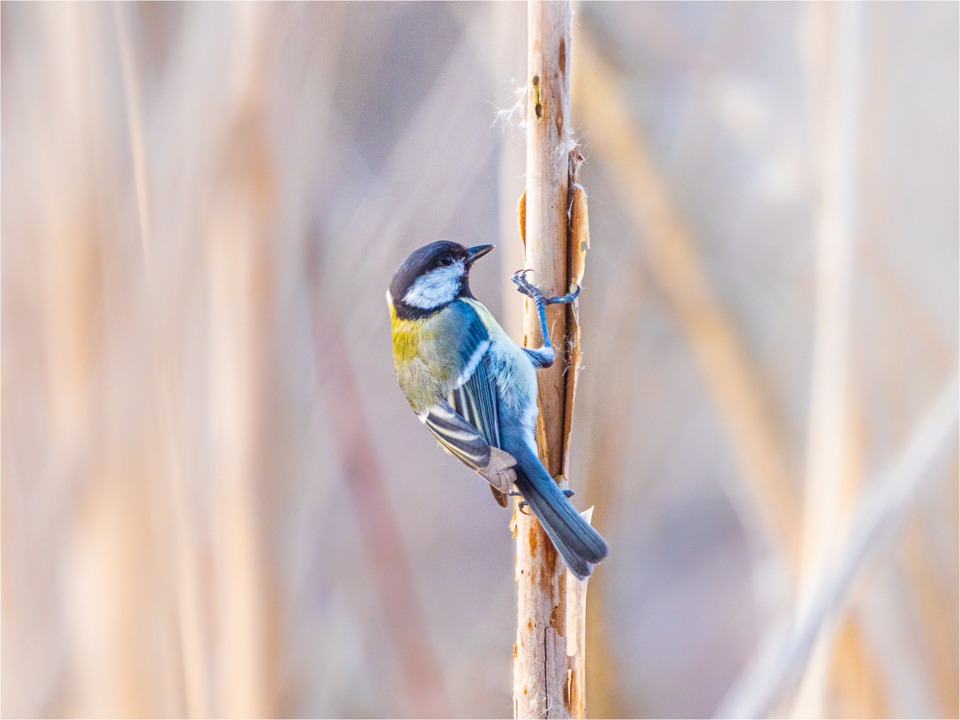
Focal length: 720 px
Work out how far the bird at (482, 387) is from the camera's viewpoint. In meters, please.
0.252 m
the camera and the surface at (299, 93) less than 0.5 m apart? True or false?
true
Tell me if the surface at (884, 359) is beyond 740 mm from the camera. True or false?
false
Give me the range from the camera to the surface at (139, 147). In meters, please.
0.279 m
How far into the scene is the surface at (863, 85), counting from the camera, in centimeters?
28.5 cm
